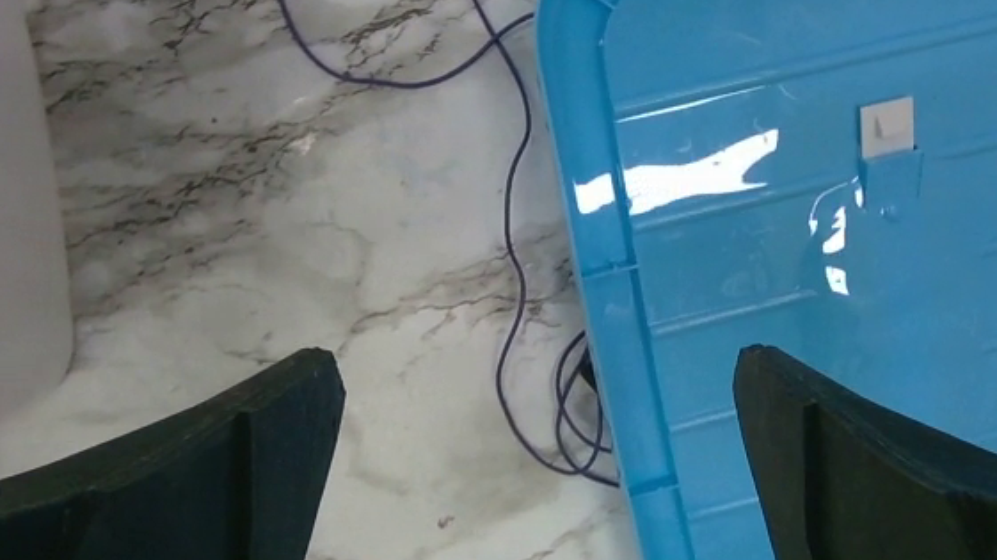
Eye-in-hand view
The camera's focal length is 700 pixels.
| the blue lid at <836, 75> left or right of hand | right |
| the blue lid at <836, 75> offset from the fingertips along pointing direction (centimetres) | 12.4 |
